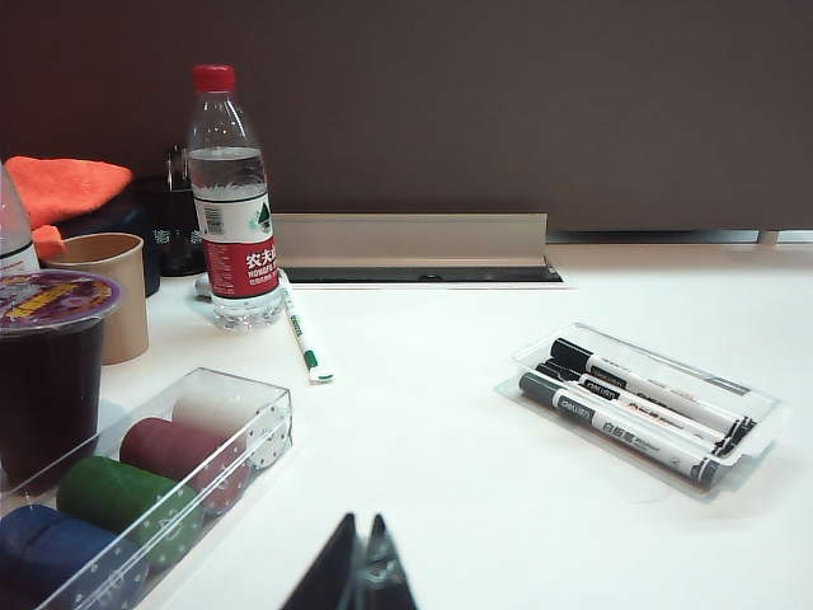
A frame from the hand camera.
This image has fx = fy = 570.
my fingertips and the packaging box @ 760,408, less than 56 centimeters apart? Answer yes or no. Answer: yes
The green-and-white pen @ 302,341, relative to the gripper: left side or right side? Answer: left
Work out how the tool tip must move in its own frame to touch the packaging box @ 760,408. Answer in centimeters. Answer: 23.2 centimeters right; 16.4 centimeters down; 23.8 centimeters forward
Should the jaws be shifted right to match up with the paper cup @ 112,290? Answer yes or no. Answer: no
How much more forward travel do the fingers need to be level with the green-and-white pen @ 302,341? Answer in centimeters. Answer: approximately 36.3 centimeters
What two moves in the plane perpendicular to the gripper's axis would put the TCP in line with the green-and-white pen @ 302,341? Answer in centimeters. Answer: 9.5 centimeters left; 19.3 centimeters down
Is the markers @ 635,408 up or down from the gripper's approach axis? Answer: down
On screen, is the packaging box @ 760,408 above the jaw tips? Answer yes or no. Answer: yes
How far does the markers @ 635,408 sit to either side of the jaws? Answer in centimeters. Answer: 15.7 centimeters right
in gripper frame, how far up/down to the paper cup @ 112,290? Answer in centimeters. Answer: 7.6 centimeters down
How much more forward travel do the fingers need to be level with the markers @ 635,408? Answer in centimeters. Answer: approximately 25.0 centimeters
